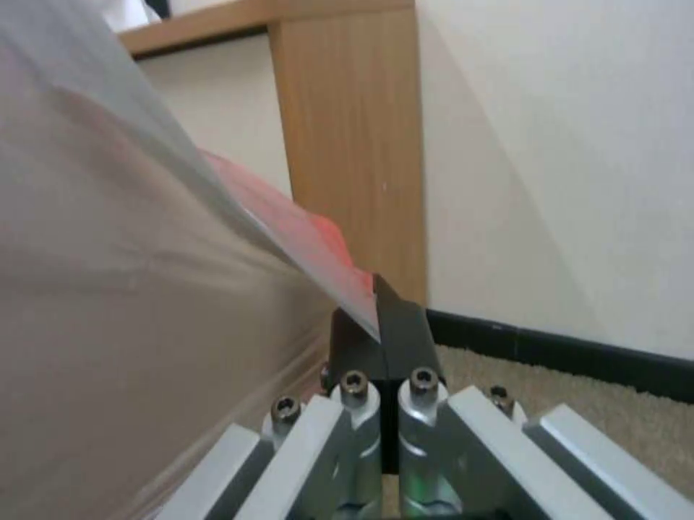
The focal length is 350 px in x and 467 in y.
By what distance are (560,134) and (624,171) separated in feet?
0.27

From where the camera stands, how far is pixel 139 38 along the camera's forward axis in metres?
0.27

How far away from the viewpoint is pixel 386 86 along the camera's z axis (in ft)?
1.35

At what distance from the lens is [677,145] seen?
1.341 ft

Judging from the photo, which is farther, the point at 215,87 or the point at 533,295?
the point at 533,295

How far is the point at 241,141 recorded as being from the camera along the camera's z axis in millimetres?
274

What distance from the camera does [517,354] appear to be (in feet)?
1.94

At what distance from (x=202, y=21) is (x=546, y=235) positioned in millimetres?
481

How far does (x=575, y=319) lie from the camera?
53.3 centimetres

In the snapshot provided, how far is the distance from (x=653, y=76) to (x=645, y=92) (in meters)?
0.01

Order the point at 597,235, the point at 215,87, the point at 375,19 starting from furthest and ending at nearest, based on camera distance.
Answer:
the point at 597,235, the point at 375,19, the point at 215,87

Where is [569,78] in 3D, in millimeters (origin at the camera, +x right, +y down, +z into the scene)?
(273, -170, 431)

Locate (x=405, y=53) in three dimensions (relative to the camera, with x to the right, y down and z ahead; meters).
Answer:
(0.075, -0.203, 0.456)

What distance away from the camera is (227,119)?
0.27m

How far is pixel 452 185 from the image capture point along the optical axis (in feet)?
1.79

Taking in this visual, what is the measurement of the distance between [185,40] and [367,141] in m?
0.19

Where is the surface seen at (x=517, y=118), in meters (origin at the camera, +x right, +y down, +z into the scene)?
(0.229, -0.145, 0.472)

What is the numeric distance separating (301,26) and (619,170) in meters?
0.42

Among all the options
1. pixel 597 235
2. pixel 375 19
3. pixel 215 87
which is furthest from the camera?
pixel 597 235

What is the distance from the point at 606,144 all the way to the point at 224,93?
453 millimetres

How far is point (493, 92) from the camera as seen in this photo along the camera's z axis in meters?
0.47

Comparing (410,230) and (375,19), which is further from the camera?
(410,230)
